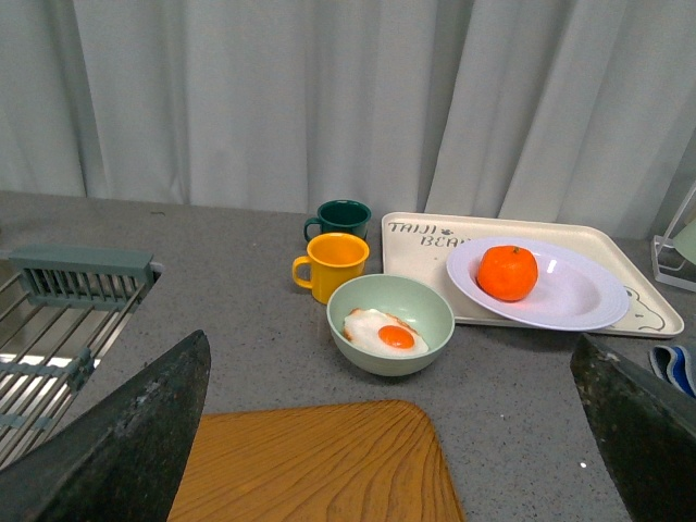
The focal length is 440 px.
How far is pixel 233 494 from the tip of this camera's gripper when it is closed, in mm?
291

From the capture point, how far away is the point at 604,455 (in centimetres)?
8.8

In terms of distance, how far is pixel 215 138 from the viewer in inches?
27.32

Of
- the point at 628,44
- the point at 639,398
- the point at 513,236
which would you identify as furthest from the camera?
the point at 513,236

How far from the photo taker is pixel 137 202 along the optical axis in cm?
76.6

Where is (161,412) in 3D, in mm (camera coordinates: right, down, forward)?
(-33, 26, 77)

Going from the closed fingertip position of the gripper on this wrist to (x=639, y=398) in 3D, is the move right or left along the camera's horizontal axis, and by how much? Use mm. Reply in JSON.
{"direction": "right", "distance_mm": 43}

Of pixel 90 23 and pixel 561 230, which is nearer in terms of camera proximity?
pixel 90 23

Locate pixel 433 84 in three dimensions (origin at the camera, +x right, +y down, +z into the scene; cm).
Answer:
(12.6, -26.8, 63.3)

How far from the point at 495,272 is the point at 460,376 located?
15.3 centimetres

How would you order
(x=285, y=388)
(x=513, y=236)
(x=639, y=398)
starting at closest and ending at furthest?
(x=639, y=398) → (x=285, y=388) → (x=513, y=236)

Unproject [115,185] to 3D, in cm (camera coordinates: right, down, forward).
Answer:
(-40.3, -14.3, 75.0)

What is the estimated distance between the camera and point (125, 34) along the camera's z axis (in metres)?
0.611

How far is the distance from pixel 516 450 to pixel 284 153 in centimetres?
53.1

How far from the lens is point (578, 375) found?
0.097 m

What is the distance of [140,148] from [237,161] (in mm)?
160

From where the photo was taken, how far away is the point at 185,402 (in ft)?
0.282

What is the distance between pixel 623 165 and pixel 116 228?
80.5cm

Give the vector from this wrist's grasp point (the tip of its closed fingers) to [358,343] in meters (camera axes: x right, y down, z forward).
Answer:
(0.001, 0.060, 0.351)

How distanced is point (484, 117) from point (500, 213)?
172 millimetres

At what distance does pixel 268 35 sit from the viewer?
23.67 inches

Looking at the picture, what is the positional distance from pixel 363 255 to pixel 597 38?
0.429 metres

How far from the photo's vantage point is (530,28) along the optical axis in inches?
23.09

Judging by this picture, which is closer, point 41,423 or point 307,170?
point 41,423

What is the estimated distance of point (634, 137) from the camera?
0.644 metres

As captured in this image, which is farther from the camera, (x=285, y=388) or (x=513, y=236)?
(x=513, y=236)

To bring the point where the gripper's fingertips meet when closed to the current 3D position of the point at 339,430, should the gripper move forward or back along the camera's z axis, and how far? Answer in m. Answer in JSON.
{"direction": "forward", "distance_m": 0.282}
